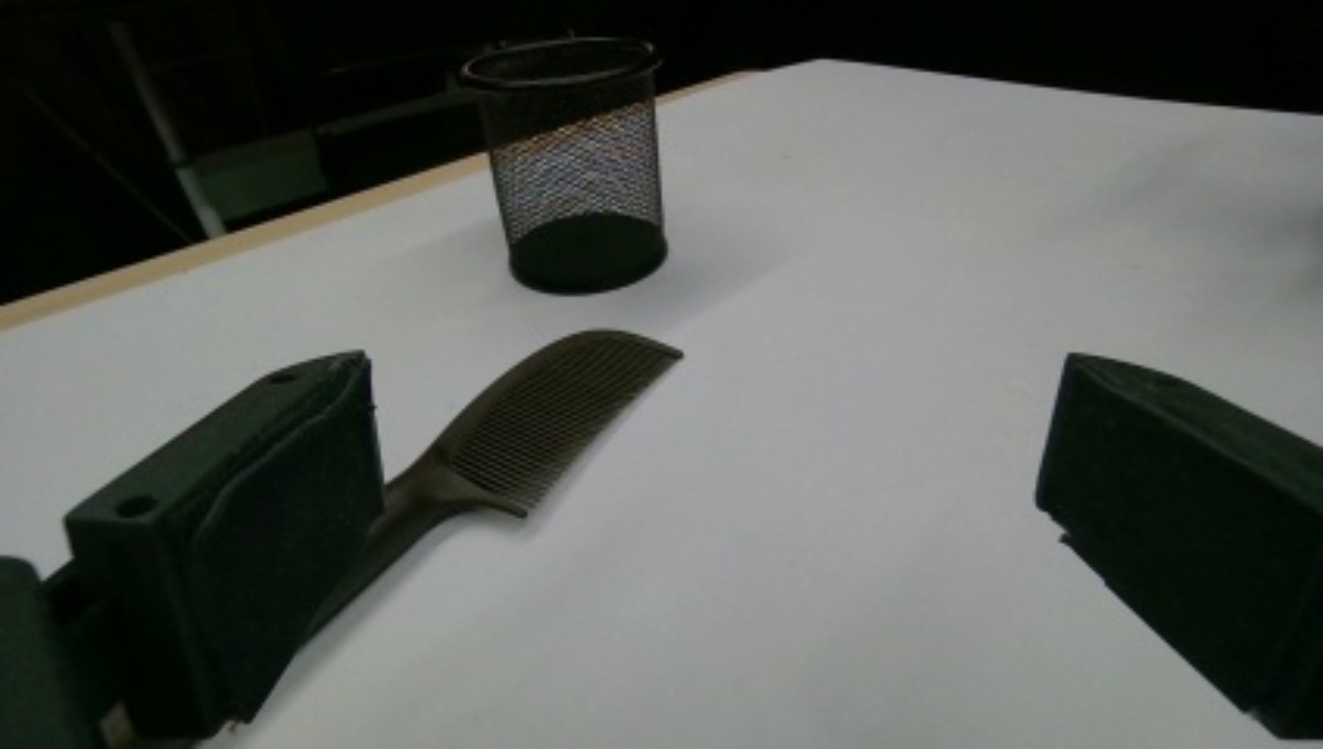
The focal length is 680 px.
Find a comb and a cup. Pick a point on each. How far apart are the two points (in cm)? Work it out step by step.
Comb: at (535, 422), depth: about 24.3 cm
Cup: at (575, 163), depth: about 29.2 cm
Difference in the image plane: about 10.8 cm
Depth difference = 29.2 - 24.3 = 4.9 cm
Straight-line distance = sqrt(difference in the image plane^2 + depth difference^2) = sqrt(10.8^2 + 4.9^2) = 11.9 cm
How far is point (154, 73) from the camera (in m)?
1.332
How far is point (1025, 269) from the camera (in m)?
0.320
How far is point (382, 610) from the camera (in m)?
0.190
